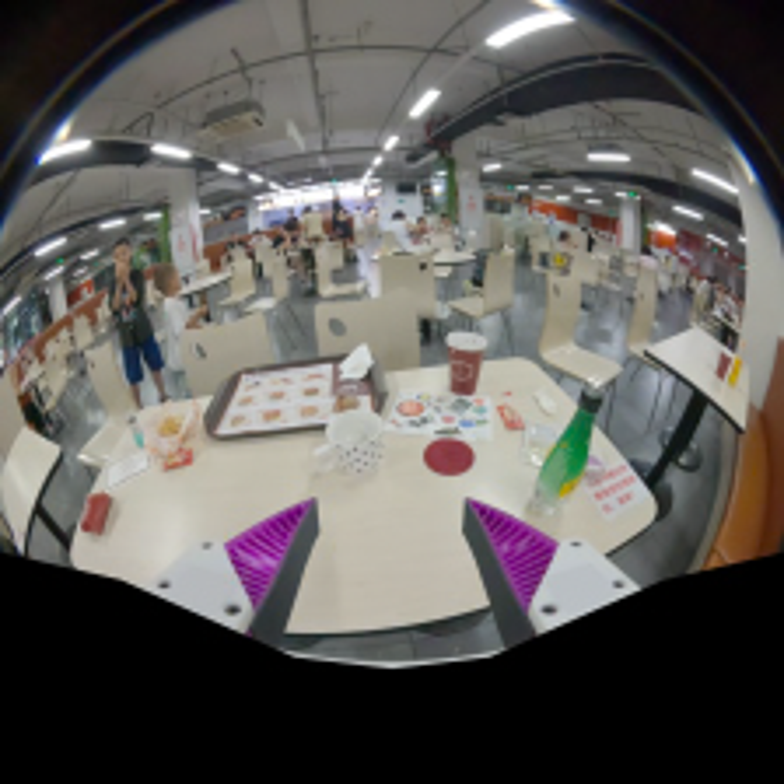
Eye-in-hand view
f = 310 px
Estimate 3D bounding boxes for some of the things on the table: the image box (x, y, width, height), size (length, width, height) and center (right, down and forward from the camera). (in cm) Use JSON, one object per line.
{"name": "green bottle", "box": [528, 385, 74, 129], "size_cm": [5.6, 4.1, 20.7], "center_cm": [22.4, 10.0, 34.8]}

